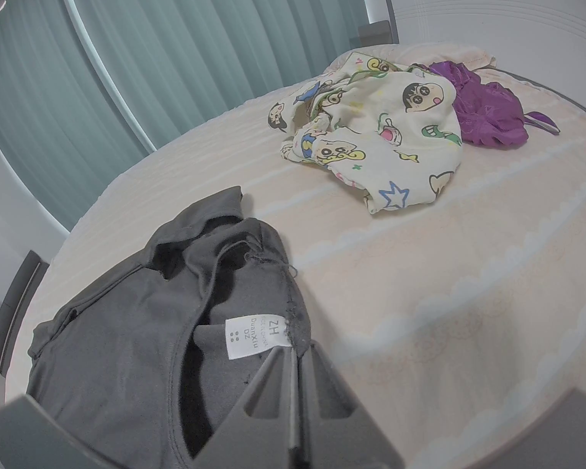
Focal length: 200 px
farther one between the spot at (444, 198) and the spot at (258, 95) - the spot at (258, 95)
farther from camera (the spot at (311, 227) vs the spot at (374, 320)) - the spot at (311, 227)
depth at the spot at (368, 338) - 106 millimeters
